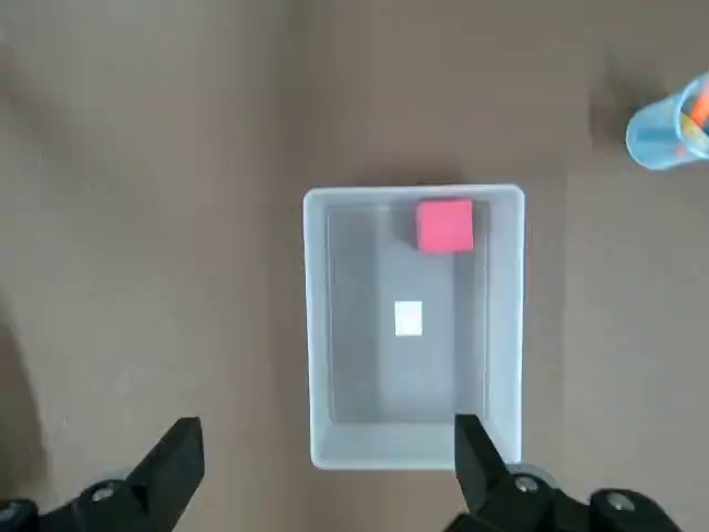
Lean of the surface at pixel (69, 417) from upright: 90°
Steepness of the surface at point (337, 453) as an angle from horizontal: 87°
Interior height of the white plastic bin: 0.097 m
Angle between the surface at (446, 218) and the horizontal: 3°
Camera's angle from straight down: 5°
